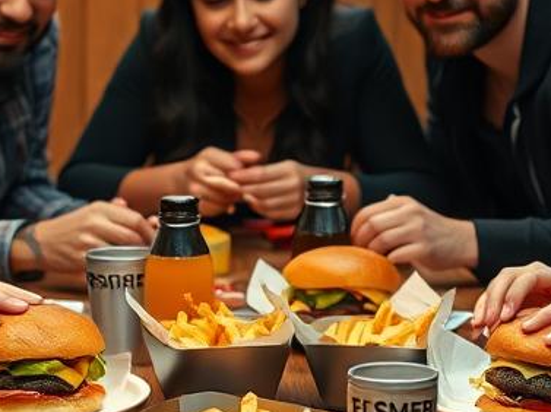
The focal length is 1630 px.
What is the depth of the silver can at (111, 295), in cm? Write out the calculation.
Edges: (117, 246), (114, 357)
Real span ~ 14.9 cm
Span in pixels = sqrt((117 - 114)**2 + (357 - 246)**2) = 111 px
Depth = focal length * real span / span in pixels = 1630 * 14.9 / 111 = 218.8 cm
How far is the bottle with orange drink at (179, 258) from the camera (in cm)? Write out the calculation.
Edges: (172, 194), (171, 319)
Real span ~ 16.5 cm
Span in pixels = sqrt((172 - 171)**2 + (319 - 194)**2) = 125 px
Depth = focal length * real span / span in pixels = 1630 * 16.5 / 125 = 215.2 cm
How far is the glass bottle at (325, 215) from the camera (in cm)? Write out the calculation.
Edges: (321, 174), (321, 247)
Real span ~ 10.8 cm
Span in pixels = 247 - 174 = 73 px
Depth = focal length * real span / span in pixels = 1630 * 10.8 / 73 = 241.2 cm
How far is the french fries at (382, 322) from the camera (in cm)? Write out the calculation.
Edges: (322, 331), (429, 329)
Real span ~ 12.9 cm
Span in pixels = sqrt((429 - 322)**2 + (331 - 329)**2) = 107 px
Depth = focal length * real span / span in pixels = 1630 * 12.9 / 107 = 196.5 cm
